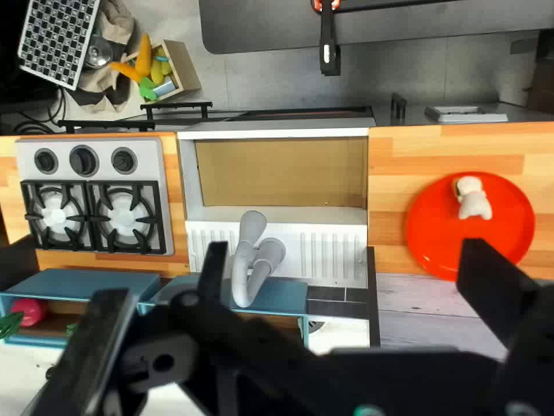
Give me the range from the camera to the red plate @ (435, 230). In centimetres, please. 67.3 cm
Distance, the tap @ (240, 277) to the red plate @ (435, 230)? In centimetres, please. 33.7 cm
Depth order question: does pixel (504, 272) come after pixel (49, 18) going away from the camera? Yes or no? No
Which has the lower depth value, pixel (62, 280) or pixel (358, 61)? Pixel (62, 280)
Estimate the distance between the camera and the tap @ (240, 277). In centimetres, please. 51.8 cm
